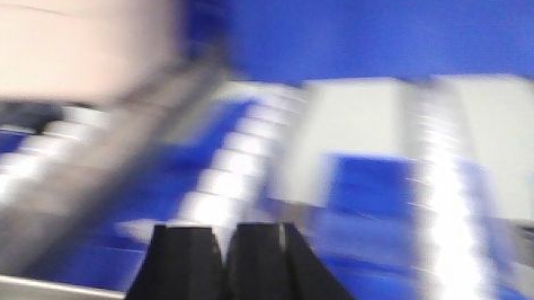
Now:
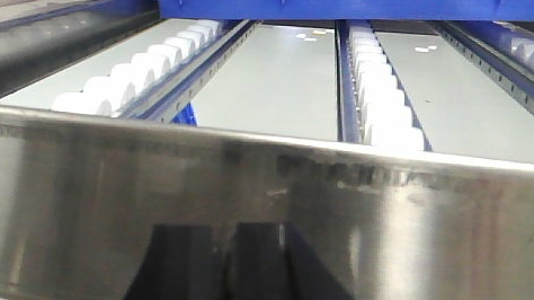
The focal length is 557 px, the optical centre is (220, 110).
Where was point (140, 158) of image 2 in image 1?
out of view
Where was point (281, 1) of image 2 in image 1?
[355, 68]
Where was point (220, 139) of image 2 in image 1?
out of view
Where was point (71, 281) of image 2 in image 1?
out of view
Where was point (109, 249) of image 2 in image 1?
out of view
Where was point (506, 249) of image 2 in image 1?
out of view
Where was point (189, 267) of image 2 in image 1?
on the gripper
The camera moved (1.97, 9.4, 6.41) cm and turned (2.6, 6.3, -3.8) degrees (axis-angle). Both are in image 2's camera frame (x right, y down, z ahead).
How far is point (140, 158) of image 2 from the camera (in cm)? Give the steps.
Match in image 1: out of view, so can't triangulate
Estimated depth ≈ 16.4 cm
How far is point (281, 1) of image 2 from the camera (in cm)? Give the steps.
Match in image 1: (355, 68)
Lens distortion: small
Without the rotation = (355, 68) rotated by (-2.6, -6.3, 3.8) degrees = (293, 101)
Disparity in y = 101 - 1 = 100 px
Pixels from centre = 101 - 110 = -9 px
Depth = (focal length × move down - pixels from centre × move ahead) / disparity = (557 × 9.4 - (-9) × 6.41) / 100 = (5235.8 - (-57.69)) / 100 = 5293.49 / 100 = 52.9 cm
